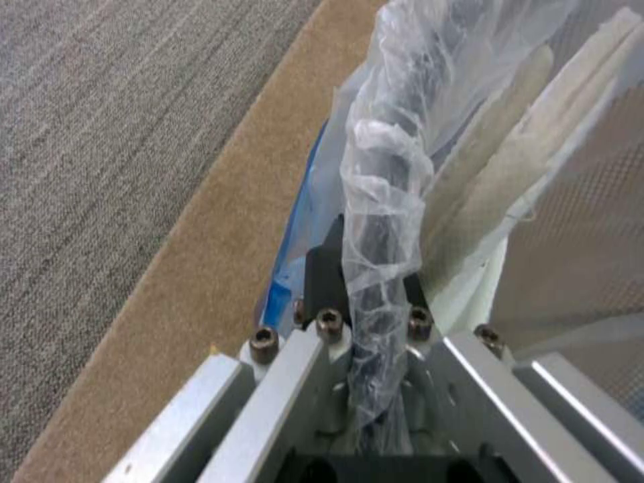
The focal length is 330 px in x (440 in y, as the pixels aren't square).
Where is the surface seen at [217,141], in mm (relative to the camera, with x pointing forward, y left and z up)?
(467, 148, 111)

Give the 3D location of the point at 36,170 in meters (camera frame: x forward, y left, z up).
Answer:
(0.408, 0.359, 0.071)

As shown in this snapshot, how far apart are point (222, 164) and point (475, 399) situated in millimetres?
425

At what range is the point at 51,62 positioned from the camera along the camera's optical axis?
0.469 m

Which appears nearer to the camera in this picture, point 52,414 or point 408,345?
point 408,345

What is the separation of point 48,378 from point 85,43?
0.379 m

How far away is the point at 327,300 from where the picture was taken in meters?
0.110

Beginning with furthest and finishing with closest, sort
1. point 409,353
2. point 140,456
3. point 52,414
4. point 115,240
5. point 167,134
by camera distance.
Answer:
point 167,134 > point 115,240 > point 52,414 > point 409,353 > point 140,456

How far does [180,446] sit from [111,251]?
1.295 feet

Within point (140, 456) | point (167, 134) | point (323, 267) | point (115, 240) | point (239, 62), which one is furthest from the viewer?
point (239, 62)

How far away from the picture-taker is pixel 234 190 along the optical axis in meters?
0.437

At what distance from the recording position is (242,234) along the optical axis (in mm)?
416

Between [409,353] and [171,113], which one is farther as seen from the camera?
[171,113]

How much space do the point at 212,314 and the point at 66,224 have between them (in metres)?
0.199

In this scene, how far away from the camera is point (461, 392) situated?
0.080 meters

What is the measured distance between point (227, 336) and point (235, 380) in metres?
0.308

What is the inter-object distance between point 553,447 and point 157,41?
0.614 m

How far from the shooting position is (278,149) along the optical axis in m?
0.473

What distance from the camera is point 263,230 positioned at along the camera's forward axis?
42.3 cm

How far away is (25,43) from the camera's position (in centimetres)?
47.5

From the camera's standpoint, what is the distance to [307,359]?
8.1 cm

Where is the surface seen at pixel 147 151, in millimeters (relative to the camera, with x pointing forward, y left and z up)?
(444, 238, 96)

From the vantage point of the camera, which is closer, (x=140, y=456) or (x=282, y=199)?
(x=140, y=456)
